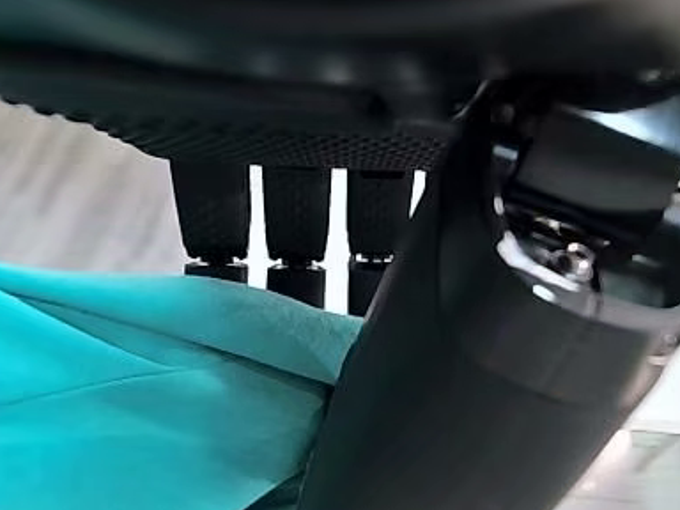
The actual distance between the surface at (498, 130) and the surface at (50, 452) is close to 0.12 metres.
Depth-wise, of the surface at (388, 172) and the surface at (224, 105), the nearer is the surface at (224, 105).
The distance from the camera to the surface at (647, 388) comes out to 0.06 metres.
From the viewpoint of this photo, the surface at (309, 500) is 0.10 metres away.
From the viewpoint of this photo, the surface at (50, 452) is 0.12 metres away.
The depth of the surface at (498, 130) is 0.06 metres.
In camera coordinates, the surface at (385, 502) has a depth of 0.08 metres.
